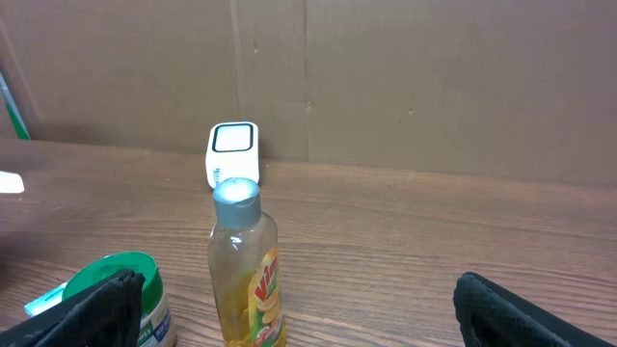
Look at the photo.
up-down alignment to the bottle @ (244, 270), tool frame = down by 79 mm
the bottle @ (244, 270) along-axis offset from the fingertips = 95 mm
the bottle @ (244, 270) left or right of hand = left
